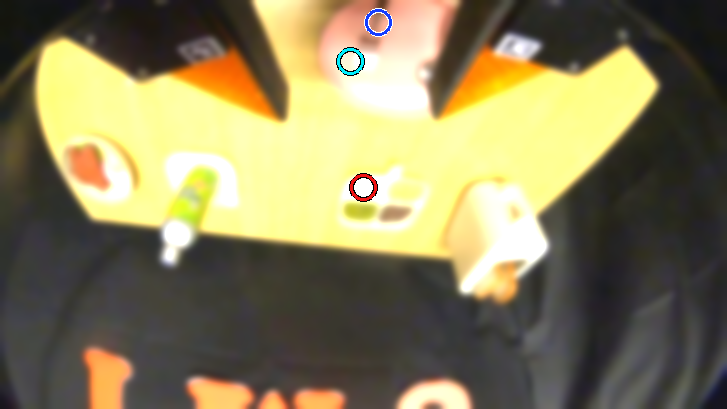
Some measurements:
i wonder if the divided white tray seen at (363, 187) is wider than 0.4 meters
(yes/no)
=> No
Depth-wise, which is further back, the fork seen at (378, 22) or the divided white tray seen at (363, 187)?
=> It's the divided white tray.
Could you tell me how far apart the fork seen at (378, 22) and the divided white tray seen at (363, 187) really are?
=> 0.322 meters or so.
